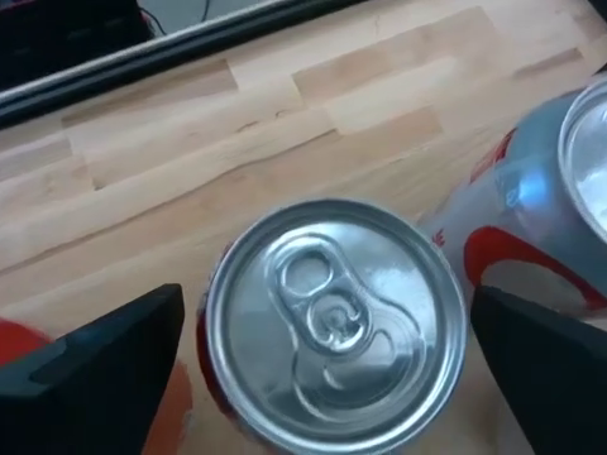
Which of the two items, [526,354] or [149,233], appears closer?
[526,354]

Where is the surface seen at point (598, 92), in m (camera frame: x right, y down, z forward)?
(0.074, -0.034, 0.104)

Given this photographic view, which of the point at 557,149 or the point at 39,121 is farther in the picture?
the point at 39,121

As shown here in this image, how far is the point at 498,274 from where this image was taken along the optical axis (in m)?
0.124

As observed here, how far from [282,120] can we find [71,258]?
9.12 inches

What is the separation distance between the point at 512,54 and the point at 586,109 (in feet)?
1.279

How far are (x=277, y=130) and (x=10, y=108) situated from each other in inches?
10.12

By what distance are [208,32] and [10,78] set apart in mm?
1064

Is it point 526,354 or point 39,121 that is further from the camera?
point 39,121

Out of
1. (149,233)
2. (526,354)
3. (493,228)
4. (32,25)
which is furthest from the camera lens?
(32,25)

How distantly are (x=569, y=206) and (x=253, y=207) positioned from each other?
0.298 meters

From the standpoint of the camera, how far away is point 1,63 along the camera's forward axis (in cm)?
112.6

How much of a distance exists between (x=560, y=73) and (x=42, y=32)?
1.269 metres

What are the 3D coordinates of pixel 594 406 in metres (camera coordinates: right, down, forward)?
(0.050, 0.031, 0.071)

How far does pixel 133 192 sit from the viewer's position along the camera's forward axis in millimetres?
374

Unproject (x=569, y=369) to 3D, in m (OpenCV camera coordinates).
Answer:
(0.049, 0.026, 0.076)

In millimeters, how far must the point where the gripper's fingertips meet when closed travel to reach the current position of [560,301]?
63

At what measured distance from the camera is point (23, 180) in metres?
0.374

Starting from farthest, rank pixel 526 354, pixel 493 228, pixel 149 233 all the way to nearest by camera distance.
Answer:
pixel 149 233 → pixel 493 228 → pixel 526 354

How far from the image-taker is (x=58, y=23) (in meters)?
1.113

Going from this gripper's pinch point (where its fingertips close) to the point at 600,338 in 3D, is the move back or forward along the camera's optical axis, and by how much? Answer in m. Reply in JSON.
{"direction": "back", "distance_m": 0.034}

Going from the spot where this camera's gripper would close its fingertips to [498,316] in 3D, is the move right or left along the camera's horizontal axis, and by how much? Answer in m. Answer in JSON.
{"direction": "right", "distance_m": 0.039}

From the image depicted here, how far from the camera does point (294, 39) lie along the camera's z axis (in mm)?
428

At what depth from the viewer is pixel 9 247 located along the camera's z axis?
35.6cm

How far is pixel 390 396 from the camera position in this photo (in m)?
0.092

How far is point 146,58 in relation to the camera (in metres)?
0.402

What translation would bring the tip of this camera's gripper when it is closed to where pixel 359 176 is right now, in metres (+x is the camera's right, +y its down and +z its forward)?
(0.046, -0.068, 0.277)
